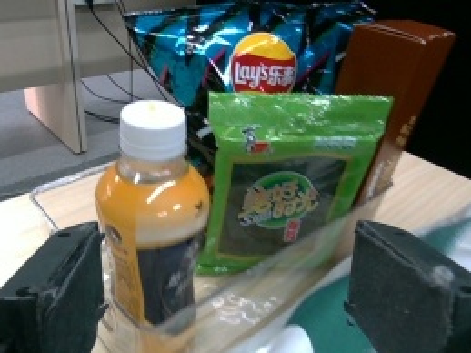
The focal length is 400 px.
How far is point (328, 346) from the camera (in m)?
0.184
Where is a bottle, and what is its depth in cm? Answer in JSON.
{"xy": [151, 195], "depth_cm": 18.4}
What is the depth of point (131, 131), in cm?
17.2
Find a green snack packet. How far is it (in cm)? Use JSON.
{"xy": [297, 139], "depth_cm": 24.9}
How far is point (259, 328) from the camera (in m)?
0.295
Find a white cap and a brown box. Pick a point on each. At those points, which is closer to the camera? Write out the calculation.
White cap: at (151, 124), depth ≈ 17.1 cm
Brown box: at (399, 50), depth ≈ 24.5 cm
Depths: 17.1 < 24.5
Answer: white cap
